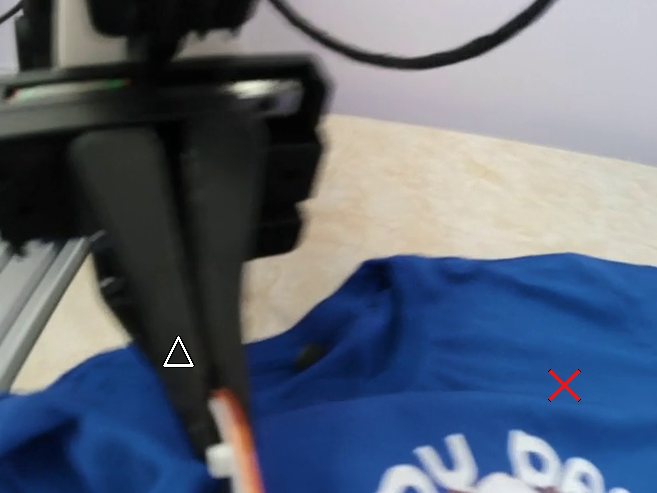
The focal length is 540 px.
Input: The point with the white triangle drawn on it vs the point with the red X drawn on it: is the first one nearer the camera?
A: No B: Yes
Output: B: Yes
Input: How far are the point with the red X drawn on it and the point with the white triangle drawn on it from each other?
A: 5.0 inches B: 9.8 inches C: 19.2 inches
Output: B: 9.8 inches
